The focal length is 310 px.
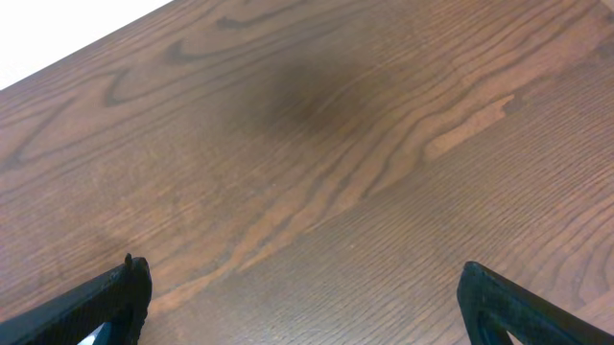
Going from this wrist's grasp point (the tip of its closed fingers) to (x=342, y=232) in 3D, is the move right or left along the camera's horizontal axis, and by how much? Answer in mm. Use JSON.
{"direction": "right", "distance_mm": 38}

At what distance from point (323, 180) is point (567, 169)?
0.801ft

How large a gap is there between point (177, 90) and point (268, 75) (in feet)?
0.361

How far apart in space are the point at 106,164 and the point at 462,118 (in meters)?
0.401

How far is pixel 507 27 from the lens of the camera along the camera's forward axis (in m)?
0.354

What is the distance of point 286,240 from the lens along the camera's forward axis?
0.315m

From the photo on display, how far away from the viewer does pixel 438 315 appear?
0.285 meters

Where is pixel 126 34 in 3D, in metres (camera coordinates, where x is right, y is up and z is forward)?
(-0.230, 0.176, 0.399)

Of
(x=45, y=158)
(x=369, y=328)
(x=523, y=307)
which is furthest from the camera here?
(x=45, y=158)

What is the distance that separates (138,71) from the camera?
383mm

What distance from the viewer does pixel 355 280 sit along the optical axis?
29.9 cm

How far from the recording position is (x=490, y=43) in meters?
0.350

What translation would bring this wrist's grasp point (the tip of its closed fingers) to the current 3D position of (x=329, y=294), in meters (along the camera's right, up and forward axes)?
(0.025, -0.084, 0.203)

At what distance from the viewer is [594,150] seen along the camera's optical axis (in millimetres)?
311

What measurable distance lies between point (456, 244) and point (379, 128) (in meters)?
0.139

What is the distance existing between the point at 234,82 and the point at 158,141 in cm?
11.1

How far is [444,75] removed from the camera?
345mm

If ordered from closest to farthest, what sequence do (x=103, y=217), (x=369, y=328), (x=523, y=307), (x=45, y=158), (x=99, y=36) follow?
(x=523, y=307), (x=369, y=328), (x=103, y=217), (x=45, y=158), (x=99, y=36)

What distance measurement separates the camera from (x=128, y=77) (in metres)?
0.382

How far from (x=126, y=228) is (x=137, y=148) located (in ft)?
0.300

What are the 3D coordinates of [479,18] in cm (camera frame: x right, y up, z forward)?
(20.4, 17.8, 36.0)

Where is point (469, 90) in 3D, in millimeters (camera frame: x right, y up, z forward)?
(181, 88, 338)

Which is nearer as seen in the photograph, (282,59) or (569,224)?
(569,224)

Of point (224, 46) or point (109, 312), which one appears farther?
point (224, 46)

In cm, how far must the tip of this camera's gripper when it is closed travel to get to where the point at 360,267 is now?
22.2

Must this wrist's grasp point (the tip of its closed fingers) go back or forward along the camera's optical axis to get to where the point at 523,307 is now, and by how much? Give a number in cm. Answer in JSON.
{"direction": "back", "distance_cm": 2.8}

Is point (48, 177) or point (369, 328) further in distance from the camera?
point (48, 177)
